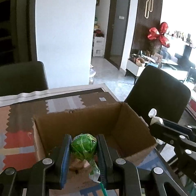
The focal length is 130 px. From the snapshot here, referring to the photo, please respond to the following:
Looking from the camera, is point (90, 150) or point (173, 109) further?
point (173, 109)

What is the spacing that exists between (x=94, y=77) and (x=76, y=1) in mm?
1577

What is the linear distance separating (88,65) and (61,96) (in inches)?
38.06

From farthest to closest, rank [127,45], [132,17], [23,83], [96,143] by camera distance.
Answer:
[127,45] > [132,17] > [23,83] > [96,143]

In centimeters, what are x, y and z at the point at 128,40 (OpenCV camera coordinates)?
(65.5, -120.1, 239.4)

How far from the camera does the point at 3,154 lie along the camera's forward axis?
0.917 ft

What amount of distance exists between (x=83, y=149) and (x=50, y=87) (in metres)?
1.43

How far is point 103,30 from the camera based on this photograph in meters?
3.28

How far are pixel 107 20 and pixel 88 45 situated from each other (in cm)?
235.5

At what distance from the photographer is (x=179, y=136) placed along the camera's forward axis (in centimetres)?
11.2

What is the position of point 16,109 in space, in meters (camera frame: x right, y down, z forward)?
(-0.344, 0.047, 0.454)

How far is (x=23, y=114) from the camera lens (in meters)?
0.44

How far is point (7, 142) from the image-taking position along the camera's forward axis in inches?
12.62

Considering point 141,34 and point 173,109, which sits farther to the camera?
point 141,34

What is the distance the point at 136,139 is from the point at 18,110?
0.47 metres

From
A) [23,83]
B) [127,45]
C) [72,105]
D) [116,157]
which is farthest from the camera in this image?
[127,45]

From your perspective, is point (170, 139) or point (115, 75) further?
point (115, 75)

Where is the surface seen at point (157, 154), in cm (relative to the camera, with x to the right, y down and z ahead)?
(21.5, 19.0, 37.2)

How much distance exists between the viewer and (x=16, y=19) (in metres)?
0.98

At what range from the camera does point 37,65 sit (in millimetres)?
642

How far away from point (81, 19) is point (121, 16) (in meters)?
2.25

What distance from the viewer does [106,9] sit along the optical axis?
9.496 ft

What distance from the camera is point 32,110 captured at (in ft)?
1.54
